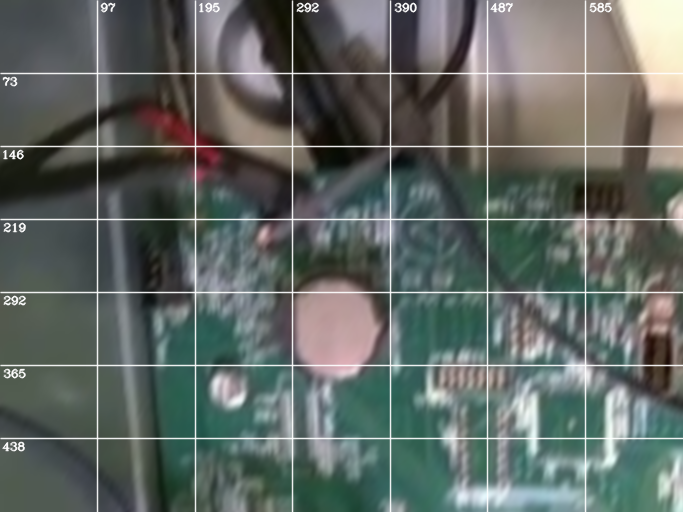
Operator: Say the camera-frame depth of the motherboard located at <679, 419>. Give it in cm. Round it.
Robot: Roughly 20 cm.
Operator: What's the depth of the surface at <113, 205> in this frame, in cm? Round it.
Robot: Depth: 21 cm.
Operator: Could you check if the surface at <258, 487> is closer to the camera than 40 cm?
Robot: yes
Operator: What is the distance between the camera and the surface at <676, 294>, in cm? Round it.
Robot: I'd estimate 19 cm.
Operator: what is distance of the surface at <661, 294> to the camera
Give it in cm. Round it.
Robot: The surface at <661, 294> sits about 19 cm away.
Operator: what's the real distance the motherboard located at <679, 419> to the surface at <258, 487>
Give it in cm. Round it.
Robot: 9 cm
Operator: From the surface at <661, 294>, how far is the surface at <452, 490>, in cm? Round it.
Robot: About 6 cm, straight-line.
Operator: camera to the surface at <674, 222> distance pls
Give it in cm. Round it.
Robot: The depth is 19 cm.
